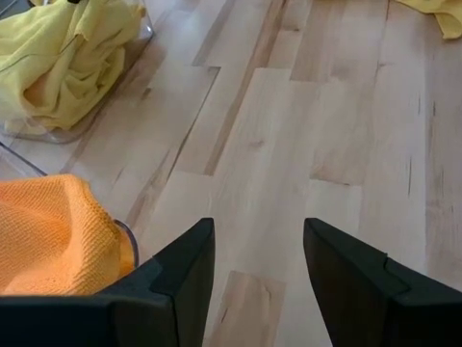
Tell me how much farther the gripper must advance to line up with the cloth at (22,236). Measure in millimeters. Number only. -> 58
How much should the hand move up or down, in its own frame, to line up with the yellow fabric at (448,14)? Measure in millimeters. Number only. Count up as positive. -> 106
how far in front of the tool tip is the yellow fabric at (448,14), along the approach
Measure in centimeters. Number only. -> 28
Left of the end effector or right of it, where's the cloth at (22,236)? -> left
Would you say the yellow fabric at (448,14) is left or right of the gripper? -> right
